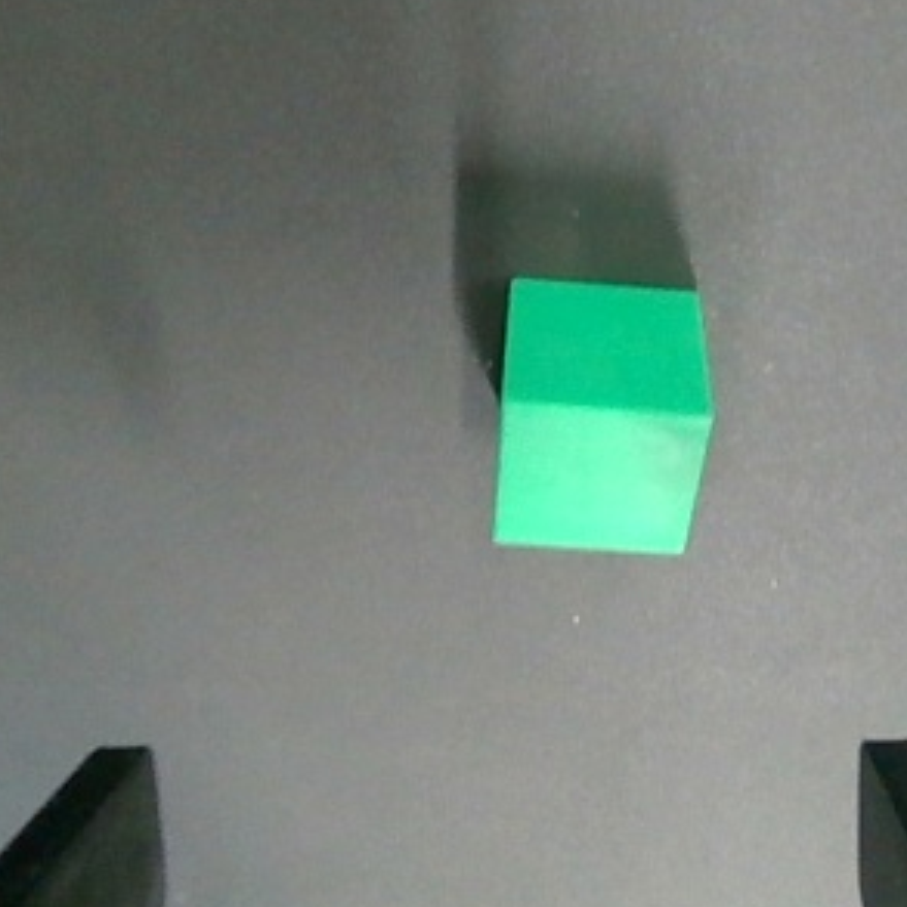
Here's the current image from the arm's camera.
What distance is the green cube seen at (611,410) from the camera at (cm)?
19.6
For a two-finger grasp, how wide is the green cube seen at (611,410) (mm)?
34
